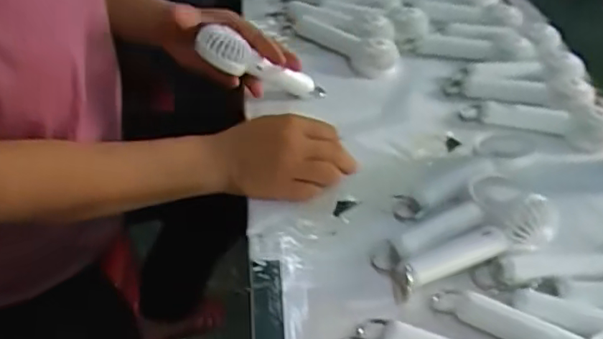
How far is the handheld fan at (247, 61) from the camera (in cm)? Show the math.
Edge pixels: (203, 25), (320, 96)
Real size ≈ 14.7 cm
Size in the image = √((320 − 203)² + (96 − 25)²) = 137 px
Focal length ≈ 560 px
Distance from the camera = focal length × real size / size in the image = 560 × 14.7 / 137 = 60.1 cm
